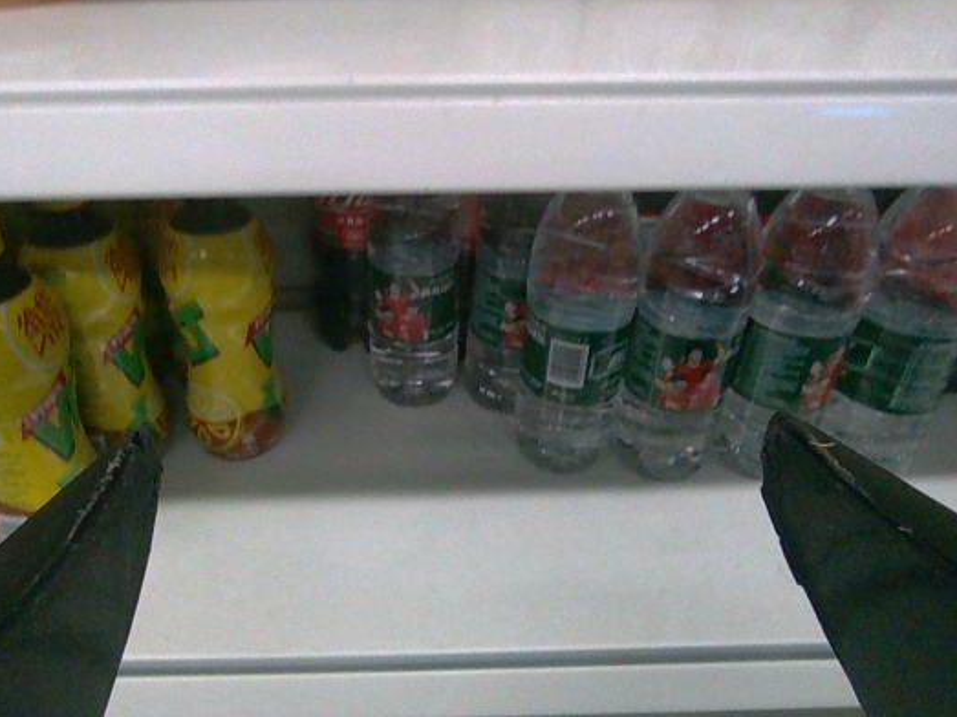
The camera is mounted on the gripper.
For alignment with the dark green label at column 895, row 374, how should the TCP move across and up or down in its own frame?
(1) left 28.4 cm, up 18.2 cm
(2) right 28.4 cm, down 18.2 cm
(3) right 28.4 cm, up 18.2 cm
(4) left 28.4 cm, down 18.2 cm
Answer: 2
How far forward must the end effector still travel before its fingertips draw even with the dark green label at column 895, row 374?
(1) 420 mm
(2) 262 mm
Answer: 2
